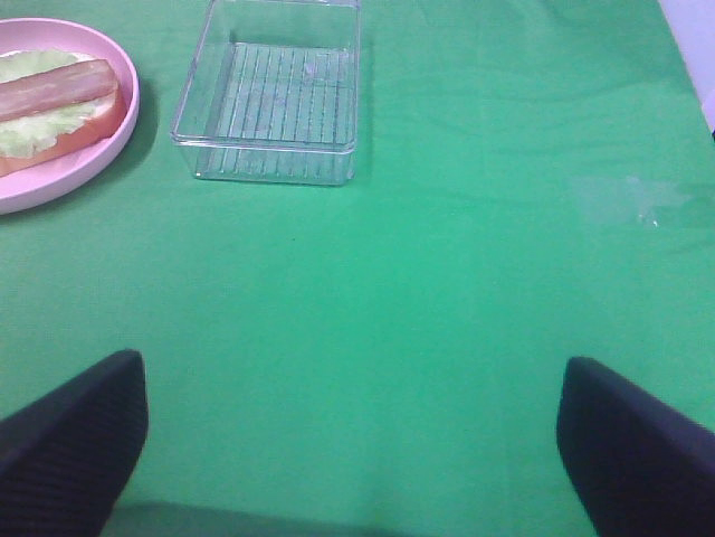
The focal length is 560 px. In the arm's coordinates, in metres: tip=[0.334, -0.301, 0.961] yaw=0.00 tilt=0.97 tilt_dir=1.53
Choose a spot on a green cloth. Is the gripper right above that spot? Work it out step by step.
Green cloth: at (447, 281)
Going straight down, the gripper lands: below the image
Offset right in the image ≈ 0.084 m
Offset up in the image ≈ 0.162 m
Image right, in the arm's axes = (cos(yaw), sin(yaw)) = (cos(0.00), sin(0.00)) = (1.000, 0.000)
Image up, in the arm's axes = (-sin(yaw), cos(yaw)) = (0.000, 1.000)
Move = offset right × image right + offset up × image up = 0.084 × (1.000, 0.000) + 0.162 × (0.000, 1.000) = (0.084, 0.162) m
Target = tip + move = (0.334, -0.301) + (0.084, 0.162) = (0.418, -0.139) m
Length of the move = √(0.084² + 0.162²) = 0.182 m
Lined up (within 0.02 m)? 0.182 ≥ 0.02, so no
